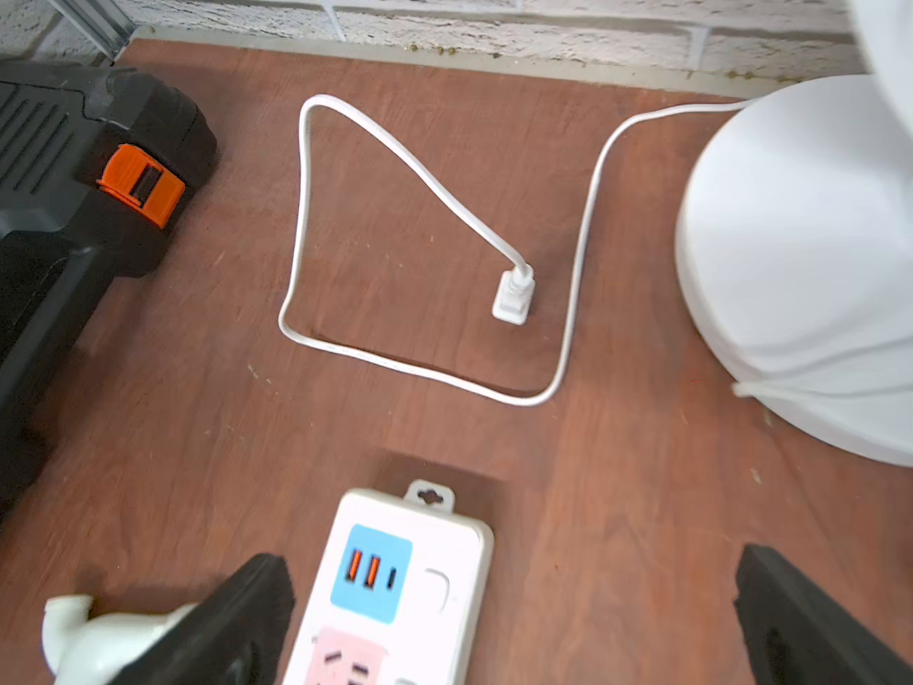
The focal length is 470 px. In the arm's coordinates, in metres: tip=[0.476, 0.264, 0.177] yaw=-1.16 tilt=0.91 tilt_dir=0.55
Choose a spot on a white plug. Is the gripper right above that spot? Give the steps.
White plug: at (514, 295)
Going straight down, the gripper lands at: (579, 563)
Error right in the picture ≈ -0.029 m
Error up in the picture ≈ 0.127 m
Picture right, in the arm's axes = (cos(yaw), sin(yaw)) = (cos(-1.16), sin(-1.16)) = (0.399, -0.917)
Picture up, in the arm's axes = (-sin(yaw), cos(yaw)) = (0.917, 0.399)
Move = error right * picture right + error up * picture up = -0.029 * (0.399, -0.917) + 0.127 * (0.917, 0.399) = (0.105, 0.077) m
New position = tip + move = (0.476, 0.264) + (0.105, 0.077) = (0.581, 0.341) m
Length of the move = sqrt(0.105^2 + 0.077^2) = 0.130 m
Lined up (within 0.02 m)? 0.130 >= 0.02, so no
